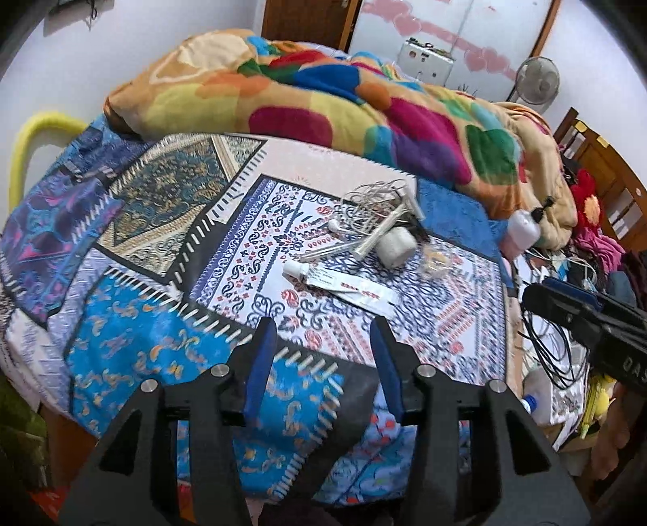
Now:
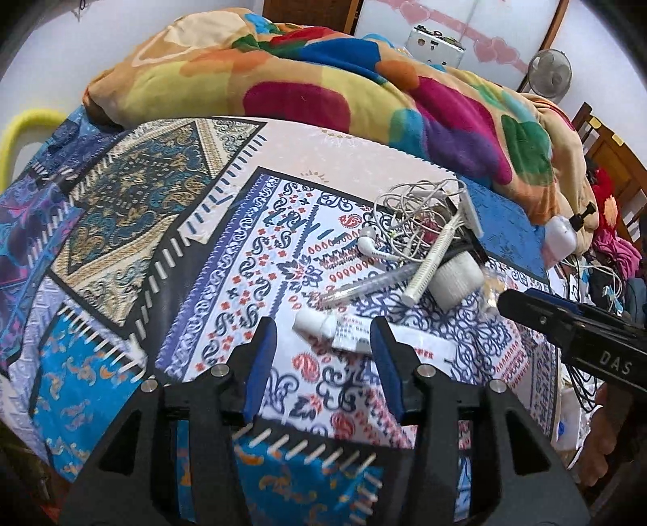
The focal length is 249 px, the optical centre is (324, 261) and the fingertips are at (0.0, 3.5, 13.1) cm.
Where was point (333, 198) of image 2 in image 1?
[313, 195]
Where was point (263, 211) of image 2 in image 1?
[264, 204]
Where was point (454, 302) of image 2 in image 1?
[392, 260]
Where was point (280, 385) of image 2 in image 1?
[272, 308]
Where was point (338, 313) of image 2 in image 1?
[312, 266]
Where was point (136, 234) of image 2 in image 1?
[174, 218]
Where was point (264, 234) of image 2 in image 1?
[265, 218]
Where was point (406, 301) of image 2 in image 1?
[360, 262]
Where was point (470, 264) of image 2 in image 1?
[403, 234]
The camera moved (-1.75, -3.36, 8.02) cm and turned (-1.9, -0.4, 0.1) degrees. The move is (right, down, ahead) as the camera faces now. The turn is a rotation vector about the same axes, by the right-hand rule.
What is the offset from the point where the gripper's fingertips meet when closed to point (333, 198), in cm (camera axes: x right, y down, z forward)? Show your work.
In image 1: (313, 195)
Lens distortion: small
Corrected for the turn = (313, 195) rotated by (1.9, 0.4, -0.1) degrees = (315, 186)
Shift in x = 315 - 333 = -18 px
Pixels from centre = 315 - 324 = -9 px
Depth = (focal length * move right - pixels from centre * move ahead) / shift = (249 * (-1.75) - (-9) * 8.02) / (-18) = (-435.75 - (-72.18)) / (-18) = -363.57 / (-18) = 20.2 cm
Right of the camera = (x - centre x) * depth / focal length = (333 - 324) * 20.2 / 249 = 0.7 cm
Down from the camera = (y - centre y) * depth / focal length = (198 - 261) * 20.2 / 249 = -5.1 cm
Offset = (right, down, depth) - fingertips = (0.7, -5.1, 20.2) - (0.0, 3.5, 13.1) = (0.7, -8.6, 7.1) cm
Between the fingers? no
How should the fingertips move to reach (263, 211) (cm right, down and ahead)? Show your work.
In image 1: (264, 204)
Lens distortion: too large to triangulate
Depth by eye: about 17.5 cm
Right of the camera = (x - centre x) * depth / focal length = (263 - 324) * 17.5 / 249 = -4.3 cm
Down from the camera = (y - centre y) * depth / focal length = (211 - 261) * 17.5 / 249 = -3.5 cm
Offset = (right, down, depth) - fingertips = (-4.3, -3.5, 17.5) - (0.0, 3.5, 13.1) = (-4.3, -7.0, 4.4) cm
Between the fingers? no
